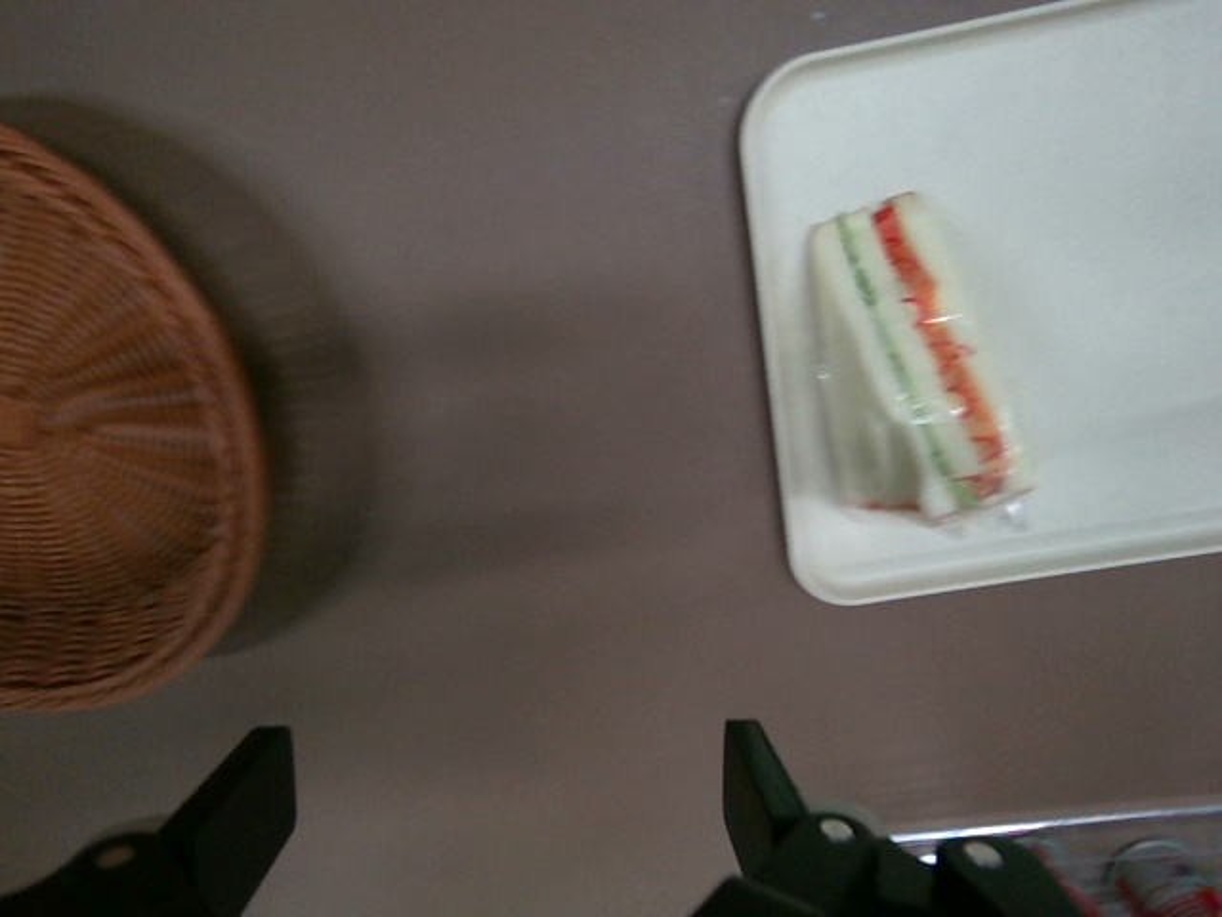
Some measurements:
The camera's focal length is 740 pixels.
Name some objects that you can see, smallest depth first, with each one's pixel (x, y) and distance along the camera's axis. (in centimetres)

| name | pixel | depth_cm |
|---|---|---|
| wrapped sandwich | [919, 419] | 29.2 |
| white tray | [1070, 153] | 32.7 |
| brown wicker basket | [134, 499] | 38.3 |

